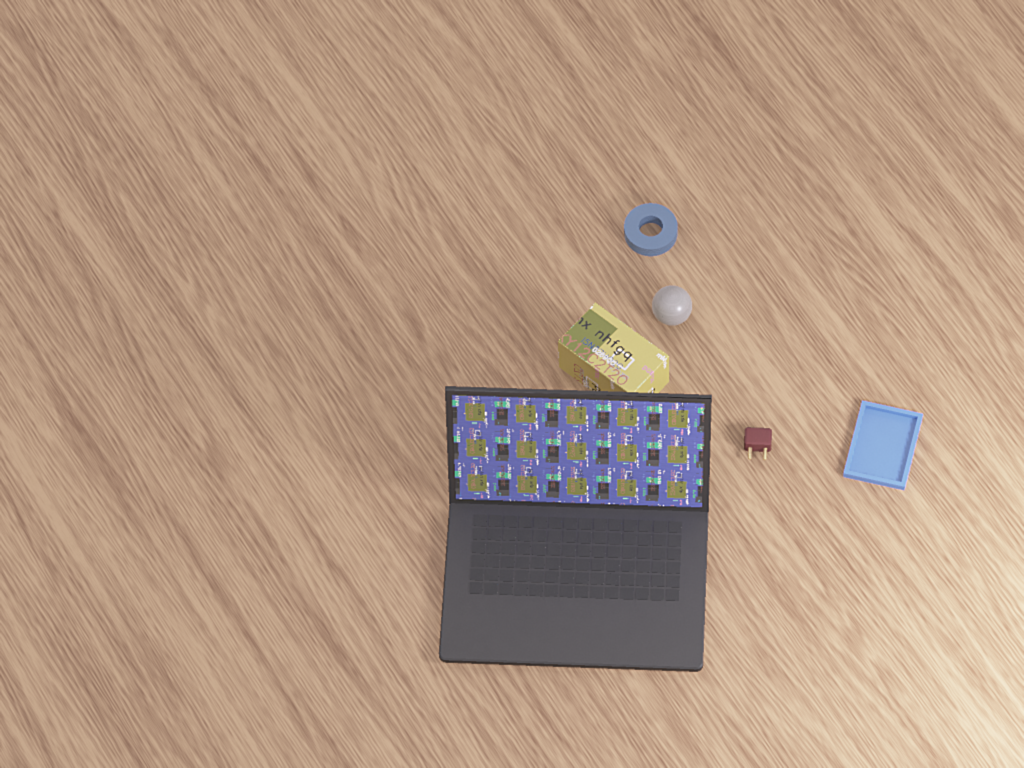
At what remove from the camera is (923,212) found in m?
5.249

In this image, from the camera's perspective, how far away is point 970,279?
204.63 inches

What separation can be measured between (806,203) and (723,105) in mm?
188

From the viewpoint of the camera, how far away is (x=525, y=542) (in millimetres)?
5023

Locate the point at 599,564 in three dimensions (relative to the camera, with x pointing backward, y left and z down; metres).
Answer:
(-5.003, -0.110, 0.227)

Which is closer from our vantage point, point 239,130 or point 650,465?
point 650,465

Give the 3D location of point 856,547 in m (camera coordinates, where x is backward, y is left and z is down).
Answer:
(-5.017, -0.435, 0.206)

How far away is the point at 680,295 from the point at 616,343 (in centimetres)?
11.8

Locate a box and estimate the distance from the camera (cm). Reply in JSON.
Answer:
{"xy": [611, 355], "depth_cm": 508.1}

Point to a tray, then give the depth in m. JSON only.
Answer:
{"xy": [883, 445], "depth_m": 5.082}

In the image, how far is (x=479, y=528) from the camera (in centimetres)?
503.3

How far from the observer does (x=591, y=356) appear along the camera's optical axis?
5.081m

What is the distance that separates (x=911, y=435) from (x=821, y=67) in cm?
57.2

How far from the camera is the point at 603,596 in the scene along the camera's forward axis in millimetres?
4983

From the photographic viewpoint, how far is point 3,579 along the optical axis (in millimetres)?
5036

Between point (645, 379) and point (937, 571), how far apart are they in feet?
1.451

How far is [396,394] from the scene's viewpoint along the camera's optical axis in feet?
16.878
